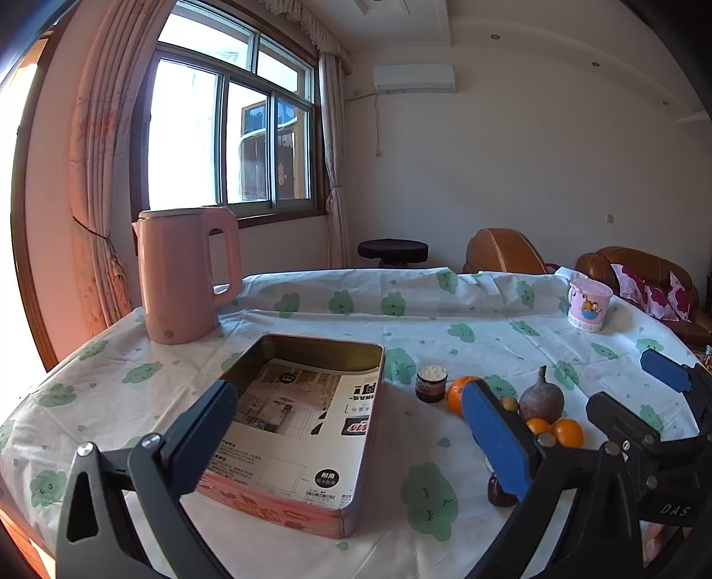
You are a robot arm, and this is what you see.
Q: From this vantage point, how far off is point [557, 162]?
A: About 69 in.
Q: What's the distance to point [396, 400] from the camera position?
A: About 11 in.
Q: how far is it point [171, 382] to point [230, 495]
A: About 8 in.
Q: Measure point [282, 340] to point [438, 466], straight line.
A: About 9 in.
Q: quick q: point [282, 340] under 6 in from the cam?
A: Nope.
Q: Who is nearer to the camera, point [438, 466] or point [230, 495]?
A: Point [230, 495].
